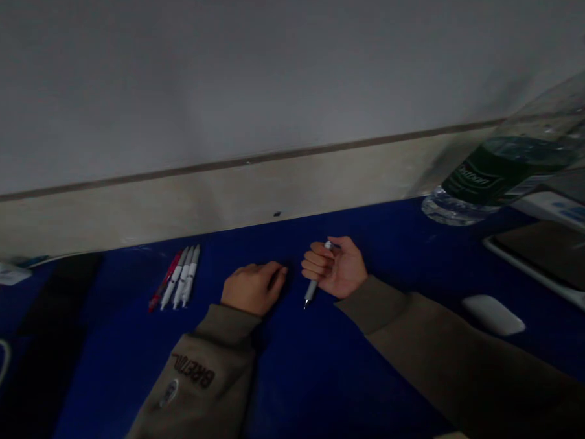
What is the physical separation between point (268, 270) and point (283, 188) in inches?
7.47

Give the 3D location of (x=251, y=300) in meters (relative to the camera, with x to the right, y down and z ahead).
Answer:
(-0.055, 0.144, 0.275)

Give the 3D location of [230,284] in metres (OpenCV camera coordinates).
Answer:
(-0.092, 0.126, 0.297)

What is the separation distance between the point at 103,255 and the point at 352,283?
1.557 ft

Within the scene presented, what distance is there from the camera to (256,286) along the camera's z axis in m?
0.283

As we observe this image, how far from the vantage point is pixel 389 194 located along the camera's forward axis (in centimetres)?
49.7

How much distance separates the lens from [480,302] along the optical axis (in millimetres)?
323

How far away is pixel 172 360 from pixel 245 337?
9.5cm

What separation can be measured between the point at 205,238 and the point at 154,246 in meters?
0.106

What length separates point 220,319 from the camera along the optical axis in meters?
0.261

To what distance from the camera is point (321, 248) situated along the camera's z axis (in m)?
0.339

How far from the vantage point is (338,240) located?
0.340 metres

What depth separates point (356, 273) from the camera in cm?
30.5

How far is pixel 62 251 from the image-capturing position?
368 millimetres

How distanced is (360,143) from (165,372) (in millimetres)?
494

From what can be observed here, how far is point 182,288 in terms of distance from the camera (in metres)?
0.326

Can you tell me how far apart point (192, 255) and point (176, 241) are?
6.5 centimetres

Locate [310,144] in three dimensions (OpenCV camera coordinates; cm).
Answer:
(2.5, -14.9, 32.7)
